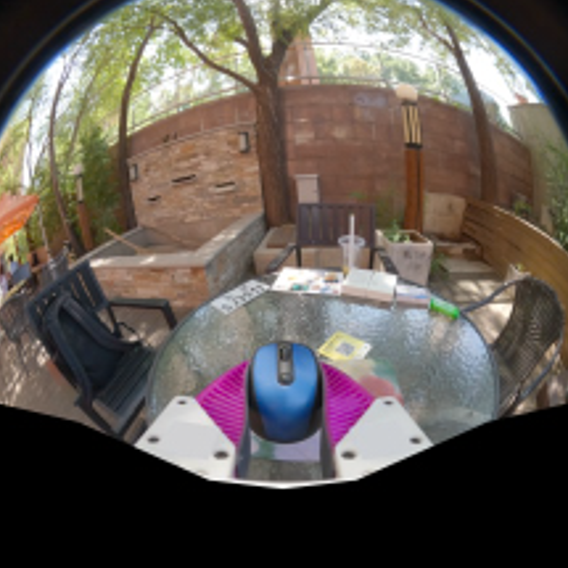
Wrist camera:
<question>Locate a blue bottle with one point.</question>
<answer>I don't see any blue bottle in this image.</answer>
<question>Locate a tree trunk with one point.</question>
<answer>(270, 143)</answer>
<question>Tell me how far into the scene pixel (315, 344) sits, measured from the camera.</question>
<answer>0.48 meters.</answer>
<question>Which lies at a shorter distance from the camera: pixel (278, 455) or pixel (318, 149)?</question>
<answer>Pixel (278, 455).</answer>
